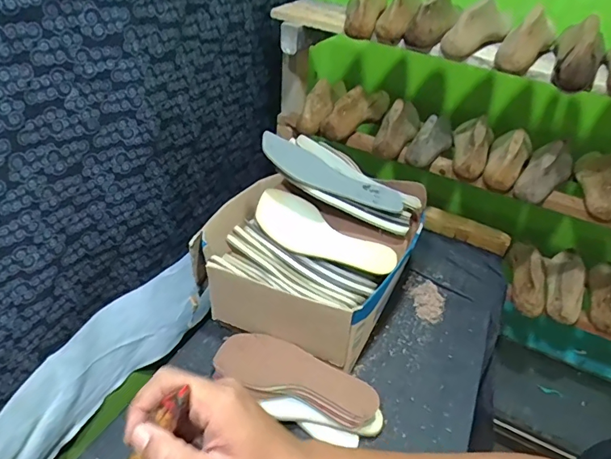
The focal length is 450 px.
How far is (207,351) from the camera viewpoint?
0.756 metres

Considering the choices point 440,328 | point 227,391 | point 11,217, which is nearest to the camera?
point 227,391

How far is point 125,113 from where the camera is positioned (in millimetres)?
710

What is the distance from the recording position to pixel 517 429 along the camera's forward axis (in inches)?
37.97

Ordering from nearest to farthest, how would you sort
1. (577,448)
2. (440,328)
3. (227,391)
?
(227,391) < (440,328) < (577,448)

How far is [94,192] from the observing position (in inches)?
28.67

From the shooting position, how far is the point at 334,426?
0.643 meters

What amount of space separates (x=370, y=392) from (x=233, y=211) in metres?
0.376

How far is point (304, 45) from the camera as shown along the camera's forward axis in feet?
2.979

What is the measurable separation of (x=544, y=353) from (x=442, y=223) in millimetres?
411

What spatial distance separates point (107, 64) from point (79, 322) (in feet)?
1.454

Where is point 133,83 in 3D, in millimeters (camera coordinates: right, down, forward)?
(-267, -226, 698)

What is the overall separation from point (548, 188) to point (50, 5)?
0.814m

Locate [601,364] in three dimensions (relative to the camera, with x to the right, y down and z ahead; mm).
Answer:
(718, 328, 1094)

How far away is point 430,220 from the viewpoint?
1088 mm

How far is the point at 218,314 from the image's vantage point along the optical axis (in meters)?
0.727

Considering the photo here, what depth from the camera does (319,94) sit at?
0.909m

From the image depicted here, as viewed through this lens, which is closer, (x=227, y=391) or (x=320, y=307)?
(x=227, y=391)

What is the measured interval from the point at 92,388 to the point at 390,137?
0.760 m

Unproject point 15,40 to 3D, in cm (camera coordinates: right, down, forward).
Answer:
(-34.8, -22.6, 54.0)

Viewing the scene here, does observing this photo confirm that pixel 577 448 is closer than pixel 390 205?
No

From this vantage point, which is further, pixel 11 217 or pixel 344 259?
pixel 344 259

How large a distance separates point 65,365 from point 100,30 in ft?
1.848
